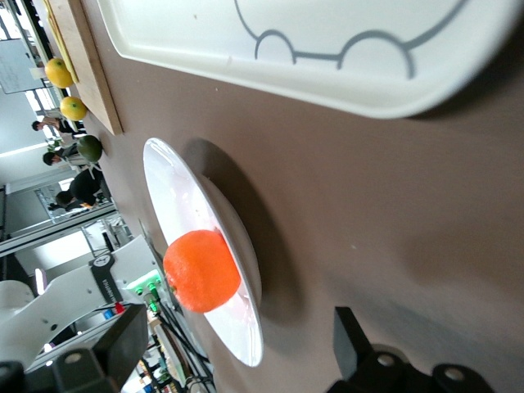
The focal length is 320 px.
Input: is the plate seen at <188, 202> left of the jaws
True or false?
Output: True.
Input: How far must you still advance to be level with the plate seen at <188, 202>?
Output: That'd be 6.7 in.
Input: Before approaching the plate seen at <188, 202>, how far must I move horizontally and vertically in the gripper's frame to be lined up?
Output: The gripper should go 2.6 in left and 1.4 in up.
